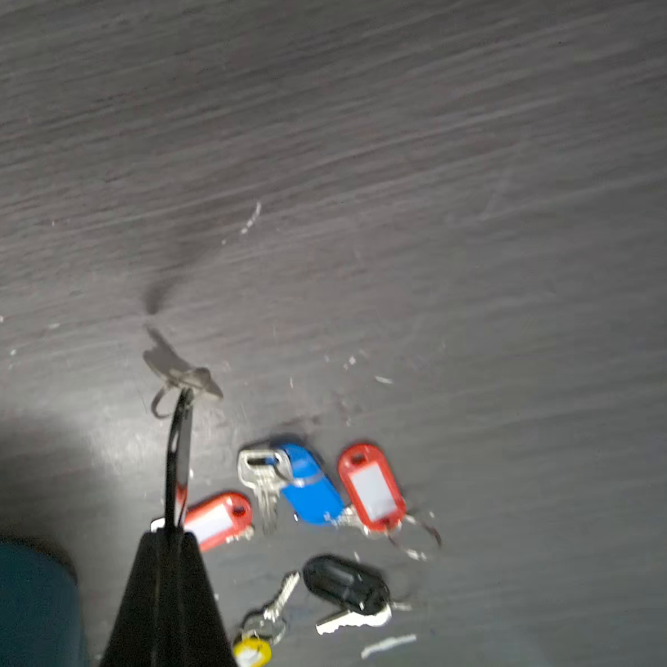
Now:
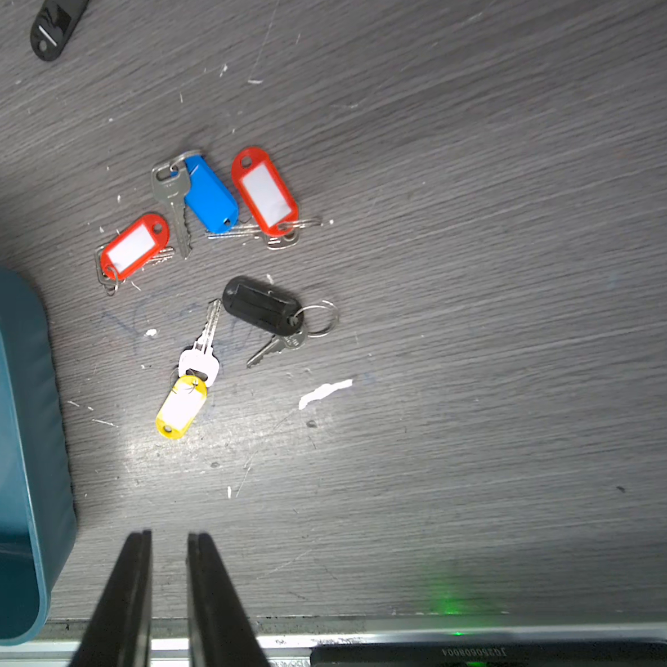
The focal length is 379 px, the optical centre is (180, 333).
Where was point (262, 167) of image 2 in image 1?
[374, 466]
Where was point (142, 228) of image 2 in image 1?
[219, 507]
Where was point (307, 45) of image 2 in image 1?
[447, 357]
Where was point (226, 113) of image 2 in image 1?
[342, 406]
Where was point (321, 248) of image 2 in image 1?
[417, 534]
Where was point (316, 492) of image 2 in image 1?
out of view
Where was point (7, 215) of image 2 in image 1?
[23, 475]
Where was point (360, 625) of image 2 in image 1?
out of view
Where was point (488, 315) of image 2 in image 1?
[550, 590]
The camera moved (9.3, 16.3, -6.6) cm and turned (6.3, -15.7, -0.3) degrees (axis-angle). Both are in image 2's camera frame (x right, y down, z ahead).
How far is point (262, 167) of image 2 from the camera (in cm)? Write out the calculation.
Match in image 1: (374, 466)
Lens distortion: small, but non-square pixels can throw off triangulation
Depth by eye ≈ 20.7 cm
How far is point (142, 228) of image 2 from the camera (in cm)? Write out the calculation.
Match in image 1: (219, 507)
Lens distortion: small, but non-square pixels can throw off triangulation
Depth by eye ≈ 23.3 cm
